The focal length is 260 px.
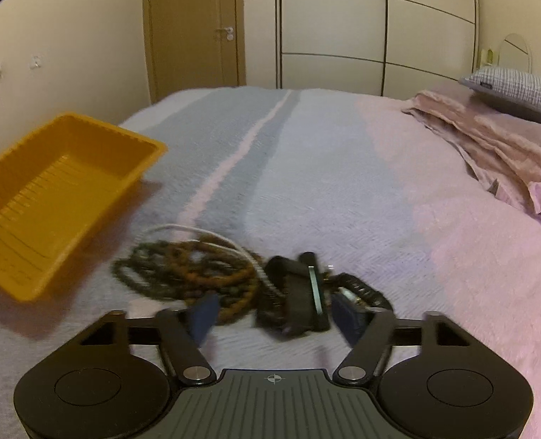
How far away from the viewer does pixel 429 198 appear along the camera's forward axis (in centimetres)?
34.4

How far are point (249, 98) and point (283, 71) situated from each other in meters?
1.309

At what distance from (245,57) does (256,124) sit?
170.8 centimetres

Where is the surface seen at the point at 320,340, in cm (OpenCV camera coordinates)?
(3.6, 8.6, 17.2)

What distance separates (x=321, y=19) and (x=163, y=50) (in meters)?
1.374

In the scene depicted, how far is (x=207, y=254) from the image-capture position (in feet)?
0.782

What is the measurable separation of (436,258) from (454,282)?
3.7 centimetres

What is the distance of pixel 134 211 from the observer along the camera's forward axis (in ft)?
0.960

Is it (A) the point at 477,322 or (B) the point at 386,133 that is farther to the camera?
(B) the point at 386,133

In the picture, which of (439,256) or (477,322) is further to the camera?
(439,256)

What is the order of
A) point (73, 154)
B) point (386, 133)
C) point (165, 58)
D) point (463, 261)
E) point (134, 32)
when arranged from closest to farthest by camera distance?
point (463, 261) → point (73, 154) → point (386, 133) → point (134, 32) → point (165, 58)

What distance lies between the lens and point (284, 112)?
29.32 inches

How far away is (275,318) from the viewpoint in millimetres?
182

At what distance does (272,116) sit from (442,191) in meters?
0.494

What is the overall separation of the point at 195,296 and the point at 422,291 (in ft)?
0.669

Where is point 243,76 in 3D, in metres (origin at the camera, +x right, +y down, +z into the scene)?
(-0.227, -1.211, 1.990)

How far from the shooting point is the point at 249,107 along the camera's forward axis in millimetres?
801

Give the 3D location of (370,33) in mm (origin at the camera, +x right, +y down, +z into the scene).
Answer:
(833, -1587, 1702)

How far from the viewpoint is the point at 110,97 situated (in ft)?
5.232

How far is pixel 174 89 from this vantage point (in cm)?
206.6

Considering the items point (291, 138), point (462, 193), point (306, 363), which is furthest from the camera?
point (291, 138)

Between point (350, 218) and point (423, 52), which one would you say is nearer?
point (350, 218)

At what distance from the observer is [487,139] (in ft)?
1.473
